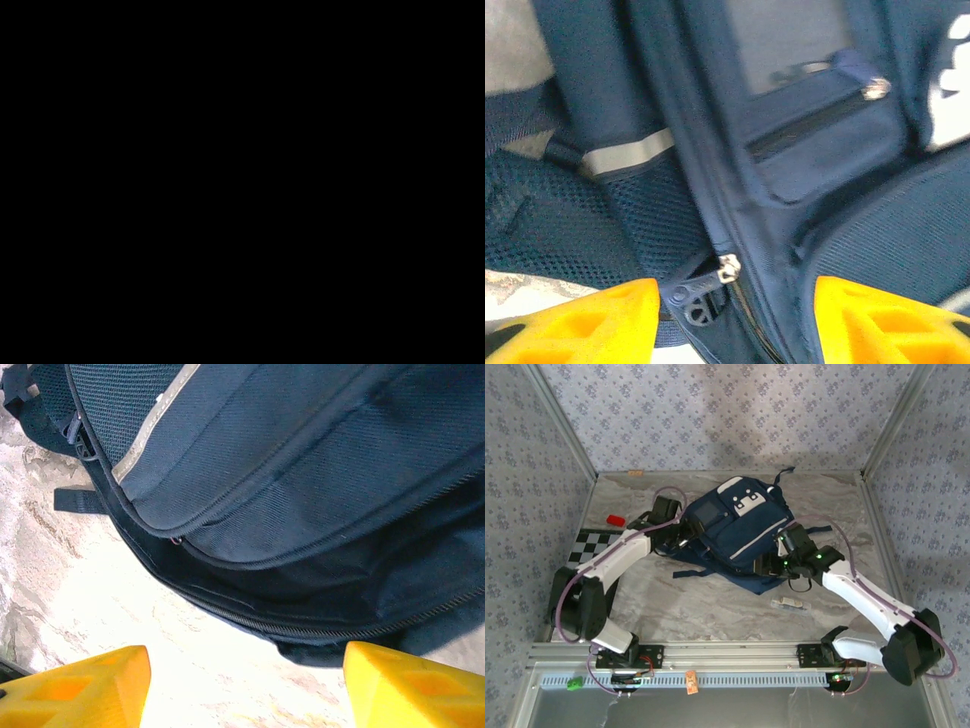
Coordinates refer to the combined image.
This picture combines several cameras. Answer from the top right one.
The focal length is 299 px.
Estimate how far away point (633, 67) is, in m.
0.142
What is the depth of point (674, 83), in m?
0.148
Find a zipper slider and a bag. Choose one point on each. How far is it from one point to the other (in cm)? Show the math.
Zipper slider: pixel (729, 268), depth ≈ 16.8 cm
Bag: pixel (811, 152), depth ≈ 17.2 cm
Difference across the image ≈ 8.1 cm
Depth difference = 17.2 − 16.8 = 0.4 cm
Total distance = √(difference across the image² + depth difference²) = √(8.1² + 0.4²) = 8.1 cm
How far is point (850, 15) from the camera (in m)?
0.187
